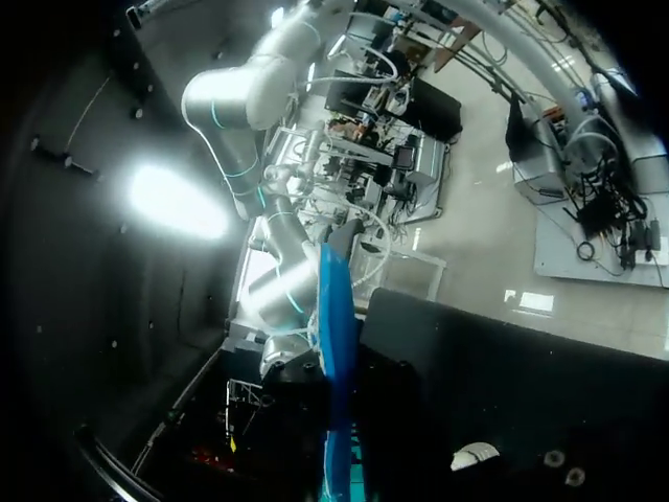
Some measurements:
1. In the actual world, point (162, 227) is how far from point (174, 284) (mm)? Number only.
1140
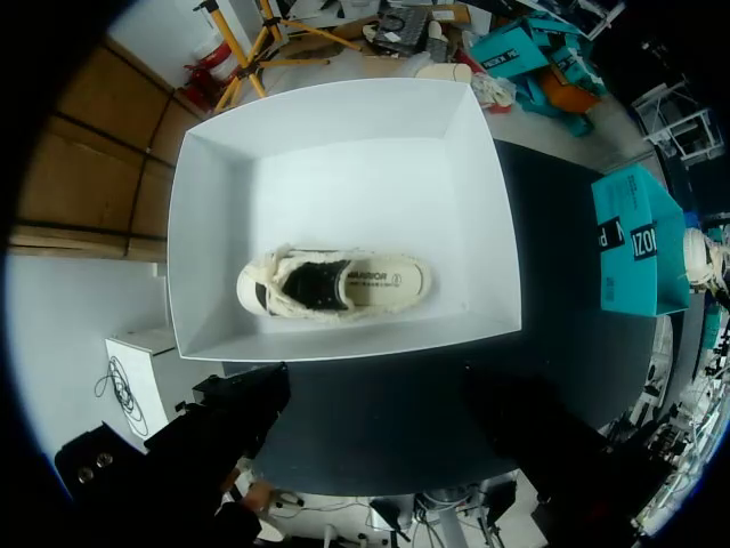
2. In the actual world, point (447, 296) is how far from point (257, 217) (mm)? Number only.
318
